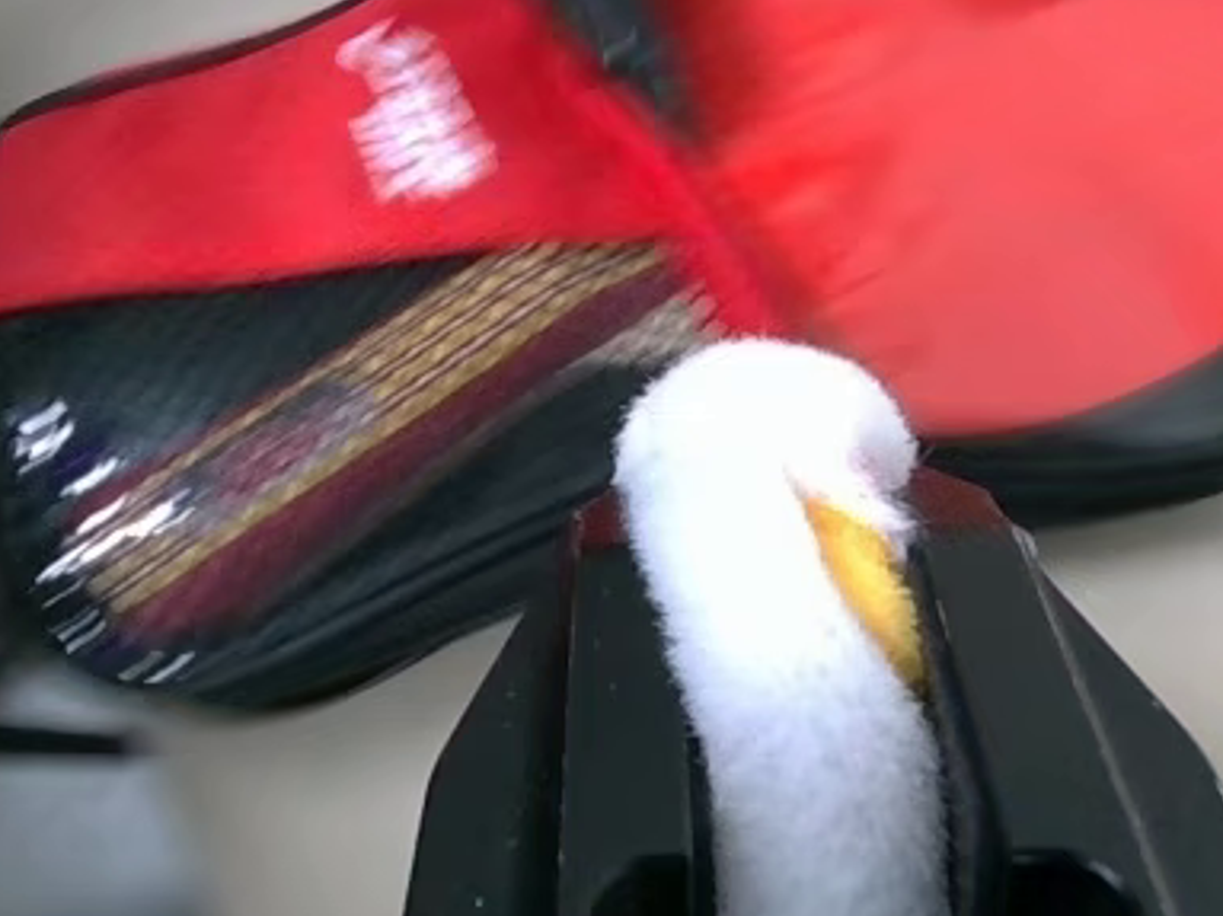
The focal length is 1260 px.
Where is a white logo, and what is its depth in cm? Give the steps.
Position in the image: (423, 148)
Opposite edges: (356, 137), (460, 87)
Apparent span = sqrt((460 - 356)^2 + (137 - 87)^2) = 115 px
Physical span: about 2.1 cm
Depth = focal length * physical span / apparent span = 1260 * 2.1 / 115 = 23.0 cm
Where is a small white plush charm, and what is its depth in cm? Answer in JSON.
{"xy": [764, 451], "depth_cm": 7.8}
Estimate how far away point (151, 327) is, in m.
0.219
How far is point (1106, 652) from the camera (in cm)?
7.0
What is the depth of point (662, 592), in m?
0.074
